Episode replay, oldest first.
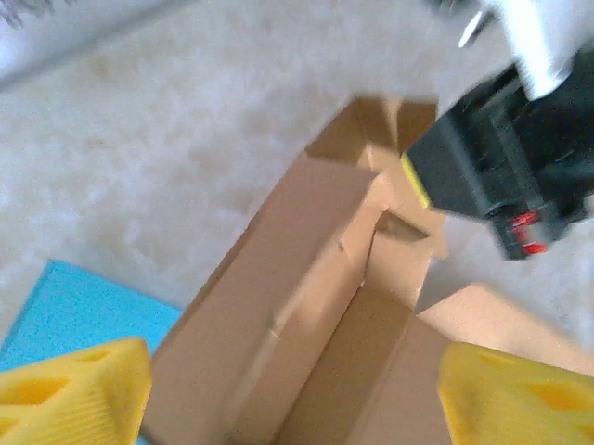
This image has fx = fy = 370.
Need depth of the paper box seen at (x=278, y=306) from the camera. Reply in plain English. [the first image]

The paper box seen at (x=278, y=306) sits 15.9 centimetres from the camera.

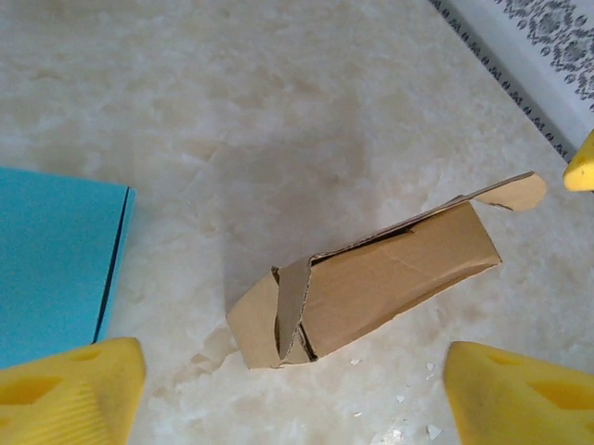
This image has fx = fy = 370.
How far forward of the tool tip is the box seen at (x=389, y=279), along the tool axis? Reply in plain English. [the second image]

Counting only the direction the gripper points, the box seen at (x=389, y=279) is ahead of the jaw tips by 10.2 centimetres.

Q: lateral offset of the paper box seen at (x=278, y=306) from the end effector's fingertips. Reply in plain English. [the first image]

For the fingers to line up with the paper box seen at (x=278, y=306), the hand should shift 0.6 centimetres to the left.

